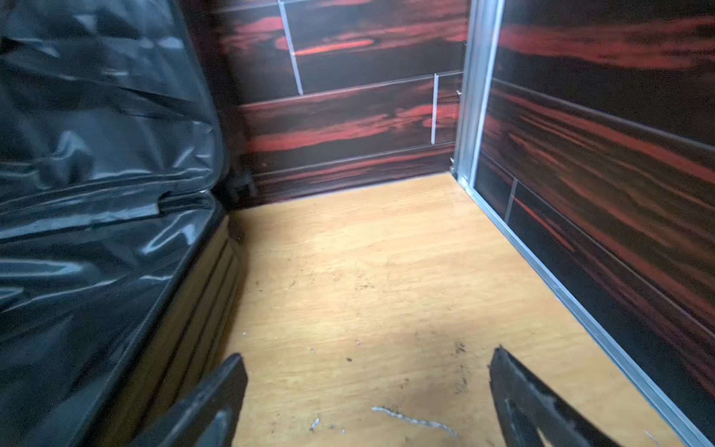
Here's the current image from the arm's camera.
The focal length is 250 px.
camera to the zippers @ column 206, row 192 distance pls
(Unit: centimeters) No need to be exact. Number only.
31
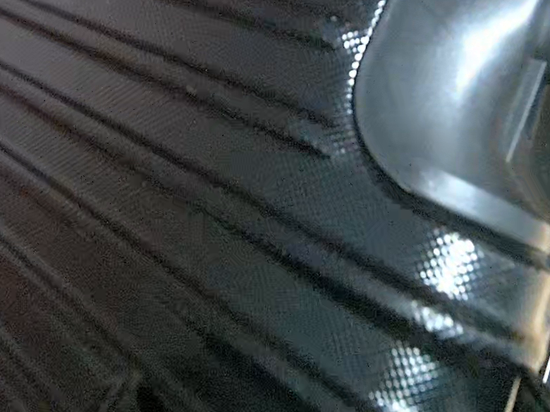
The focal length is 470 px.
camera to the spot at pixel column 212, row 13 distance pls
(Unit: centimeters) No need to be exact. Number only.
10
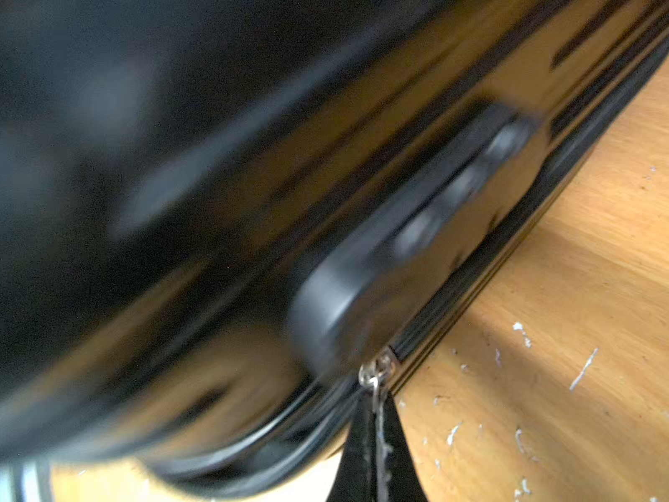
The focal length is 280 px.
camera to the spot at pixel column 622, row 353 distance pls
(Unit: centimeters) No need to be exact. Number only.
16
